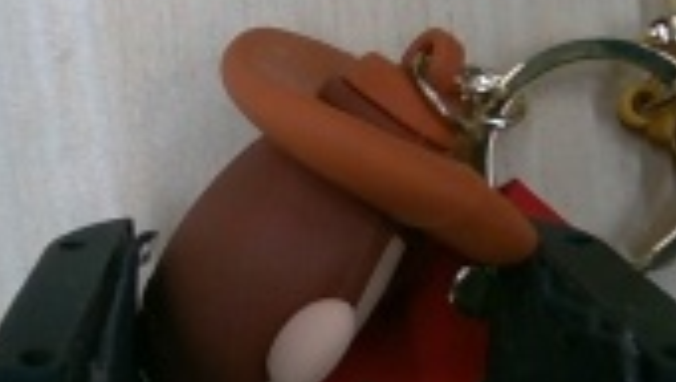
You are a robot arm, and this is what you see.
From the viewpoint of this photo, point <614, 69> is 0.11 meters away.
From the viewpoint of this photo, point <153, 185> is 0.11 meters away.
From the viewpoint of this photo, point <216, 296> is 0.08 meters away.
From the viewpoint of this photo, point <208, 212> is 0.08 meters away.
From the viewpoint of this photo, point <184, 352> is 0.08 meters away.
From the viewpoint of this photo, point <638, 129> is 0.11 meters away.
